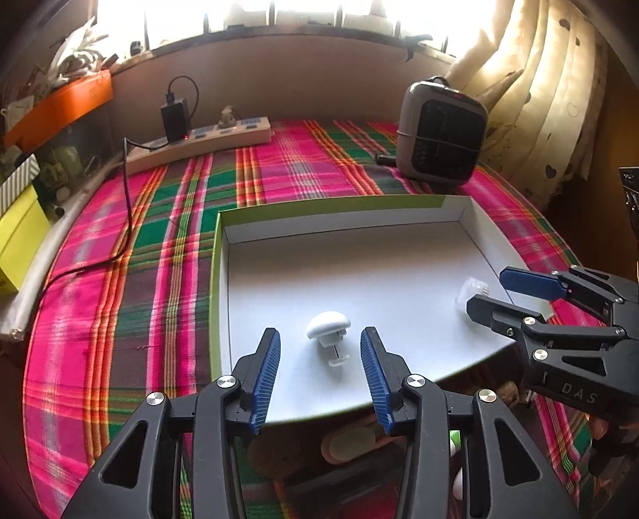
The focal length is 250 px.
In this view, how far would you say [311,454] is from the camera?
0.094m

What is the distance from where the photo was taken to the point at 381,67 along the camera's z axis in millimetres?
392

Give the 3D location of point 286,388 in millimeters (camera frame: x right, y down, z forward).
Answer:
(-19, 67, 129)

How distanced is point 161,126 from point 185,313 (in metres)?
0.492

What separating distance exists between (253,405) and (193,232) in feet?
0.604

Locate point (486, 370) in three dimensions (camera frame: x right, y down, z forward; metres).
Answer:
(0.122, 0.072, 0.139)

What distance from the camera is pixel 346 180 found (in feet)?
0.904

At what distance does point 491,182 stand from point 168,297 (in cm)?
49.0

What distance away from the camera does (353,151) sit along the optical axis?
1.115 feet

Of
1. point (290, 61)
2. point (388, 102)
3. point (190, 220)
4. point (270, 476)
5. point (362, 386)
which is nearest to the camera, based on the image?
point (270, 476)

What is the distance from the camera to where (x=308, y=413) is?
0.397 ft

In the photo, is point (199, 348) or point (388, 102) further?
point (388, 102)

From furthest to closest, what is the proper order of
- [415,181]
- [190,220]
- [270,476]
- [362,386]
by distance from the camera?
[415,181], [190,220], [362,386], [270,476]

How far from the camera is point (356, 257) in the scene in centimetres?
19.5

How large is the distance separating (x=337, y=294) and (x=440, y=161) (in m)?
0.224

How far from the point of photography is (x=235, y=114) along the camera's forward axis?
42.2 centimetres

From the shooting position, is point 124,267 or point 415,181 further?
point 415,181

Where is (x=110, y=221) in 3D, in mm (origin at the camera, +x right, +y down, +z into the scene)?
(-255, -61, 216)

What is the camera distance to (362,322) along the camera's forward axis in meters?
0.160

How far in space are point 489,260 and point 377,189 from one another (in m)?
0.148

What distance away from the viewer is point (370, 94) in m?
0.439

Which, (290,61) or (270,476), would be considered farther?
(290,61)

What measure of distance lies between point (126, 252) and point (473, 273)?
0.329 metres
